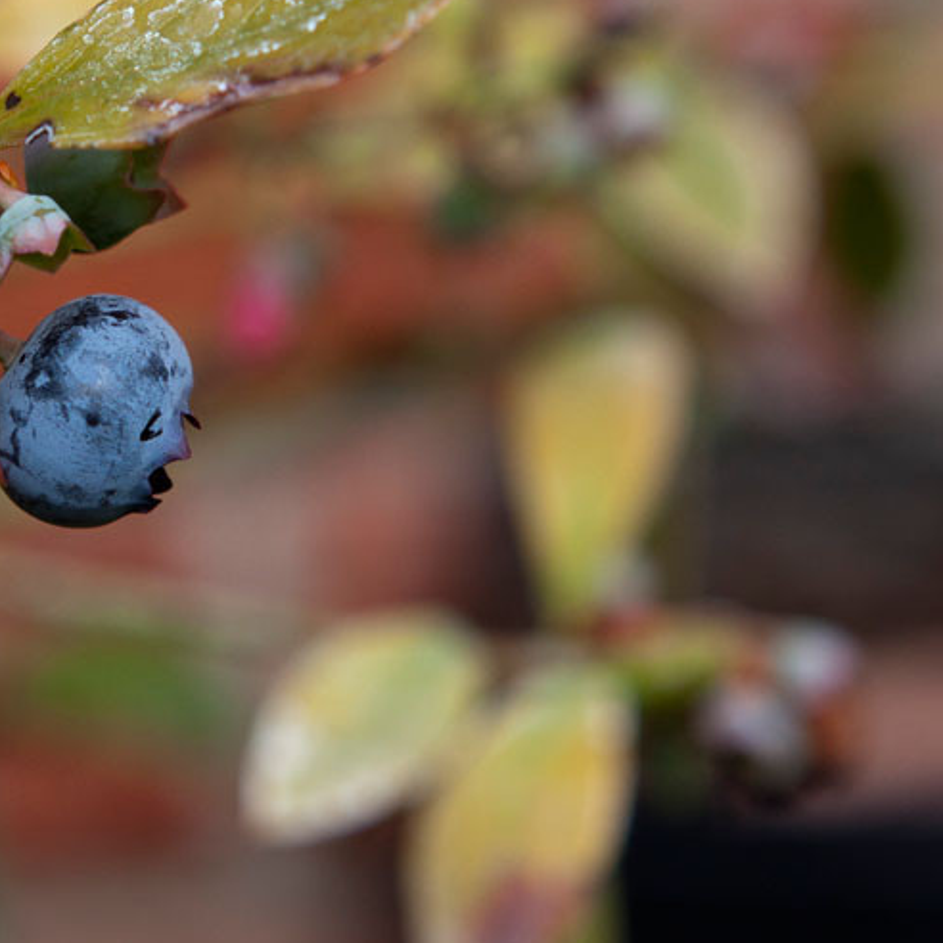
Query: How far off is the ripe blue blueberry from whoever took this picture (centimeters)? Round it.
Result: I'd say 15 cm.
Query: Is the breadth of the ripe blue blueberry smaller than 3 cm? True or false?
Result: True.
